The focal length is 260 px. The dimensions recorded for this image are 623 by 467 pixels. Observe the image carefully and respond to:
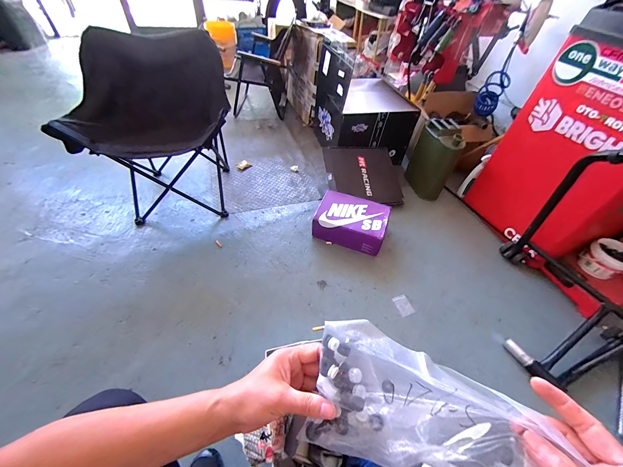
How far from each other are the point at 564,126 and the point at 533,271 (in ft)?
1.969

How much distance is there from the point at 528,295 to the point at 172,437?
1.257m

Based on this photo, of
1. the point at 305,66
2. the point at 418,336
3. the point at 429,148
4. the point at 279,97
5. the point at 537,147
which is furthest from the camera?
the point at 279,97

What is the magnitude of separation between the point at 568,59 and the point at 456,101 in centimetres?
74.2

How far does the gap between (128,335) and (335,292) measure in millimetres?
740

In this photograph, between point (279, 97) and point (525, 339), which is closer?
point (525, 339)

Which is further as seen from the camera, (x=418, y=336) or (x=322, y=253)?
(x=322, y=253)

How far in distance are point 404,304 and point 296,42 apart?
1.844 m

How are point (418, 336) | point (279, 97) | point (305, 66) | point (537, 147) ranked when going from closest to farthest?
1. point (418, 336)
2. point (537, 147)
3. point (305, 66)
4. point (279, 97)

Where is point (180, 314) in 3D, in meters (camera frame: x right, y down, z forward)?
(-0.469, 0.289, 0.936)

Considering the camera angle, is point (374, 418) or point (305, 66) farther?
point (305, 66)

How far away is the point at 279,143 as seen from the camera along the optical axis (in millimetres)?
1746

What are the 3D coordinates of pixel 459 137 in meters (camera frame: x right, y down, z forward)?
(0.692, -0.446, 1.224)

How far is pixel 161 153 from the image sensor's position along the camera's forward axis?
1.019 meters

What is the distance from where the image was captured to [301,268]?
1.106 m

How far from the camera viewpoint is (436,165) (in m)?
1.350

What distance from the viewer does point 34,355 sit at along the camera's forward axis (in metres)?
0.863

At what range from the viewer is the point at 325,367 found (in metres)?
0.293

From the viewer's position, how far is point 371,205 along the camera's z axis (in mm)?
1238

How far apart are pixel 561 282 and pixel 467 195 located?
0.571m

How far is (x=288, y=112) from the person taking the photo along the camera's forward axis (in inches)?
82.87

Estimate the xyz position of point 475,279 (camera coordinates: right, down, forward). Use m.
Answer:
(0.687, 0.192, 1.098)

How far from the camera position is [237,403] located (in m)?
0.298
